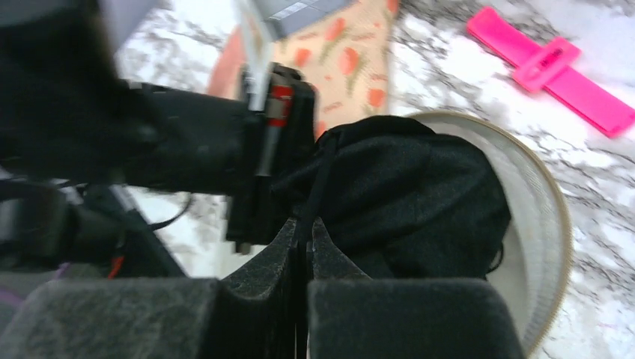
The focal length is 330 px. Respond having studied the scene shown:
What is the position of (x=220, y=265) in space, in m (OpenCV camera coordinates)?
(-0.107, 0.090, 0.347)

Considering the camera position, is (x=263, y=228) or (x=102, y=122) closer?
(x=102, y=122)

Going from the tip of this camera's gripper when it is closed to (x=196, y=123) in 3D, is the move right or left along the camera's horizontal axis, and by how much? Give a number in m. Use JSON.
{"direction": "left", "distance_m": 0.054}

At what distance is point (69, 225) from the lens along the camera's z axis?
1.081ft

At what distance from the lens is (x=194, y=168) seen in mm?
162

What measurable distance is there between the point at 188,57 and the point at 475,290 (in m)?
0.493

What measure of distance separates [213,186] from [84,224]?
0.272 meters

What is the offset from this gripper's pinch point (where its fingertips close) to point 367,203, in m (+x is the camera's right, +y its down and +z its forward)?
(0.030, -0.008, 0.012)

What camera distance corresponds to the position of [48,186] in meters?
0.311

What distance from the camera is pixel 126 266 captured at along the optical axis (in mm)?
386

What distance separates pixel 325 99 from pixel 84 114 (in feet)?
0.780

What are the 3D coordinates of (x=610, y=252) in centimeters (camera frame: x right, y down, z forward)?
(21.6, 5.3, 23.8)

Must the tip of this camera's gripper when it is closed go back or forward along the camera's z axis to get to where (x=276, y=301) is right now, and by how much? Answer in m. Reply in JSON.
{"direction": "back", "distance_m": 0.091}

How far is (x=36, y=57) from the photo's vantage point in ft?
0.300

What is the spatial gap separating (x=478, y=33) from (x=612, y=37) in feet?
0.345

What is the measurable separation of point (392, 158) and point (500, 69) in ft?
0.697

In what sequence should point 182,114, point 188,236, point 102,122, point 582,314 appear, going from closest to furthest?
1. point 102,122
2. point 182,114
3. point 582,314
4. point 188,236

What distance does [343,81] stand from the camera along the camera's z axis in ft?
1.064

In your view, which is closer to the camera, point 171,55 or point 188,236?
point 188,236

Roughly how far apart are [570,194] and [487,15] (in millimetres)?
177

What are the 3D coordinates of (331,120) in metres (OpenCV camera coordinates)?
(0.011, -0.060, 0.317)

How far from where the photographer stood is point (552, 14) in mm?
295

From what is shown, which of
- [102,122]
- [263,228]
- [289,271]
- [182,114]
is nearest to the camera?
[289,271]

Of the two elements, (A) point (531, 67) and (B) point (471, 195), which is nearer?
(B) point (471, 195)

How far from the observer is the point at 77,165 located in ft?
0.476

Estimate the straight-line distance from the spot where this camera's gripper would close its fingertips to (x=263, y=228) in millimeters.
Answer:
46

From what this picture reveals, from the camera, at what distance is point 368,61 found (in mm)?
317
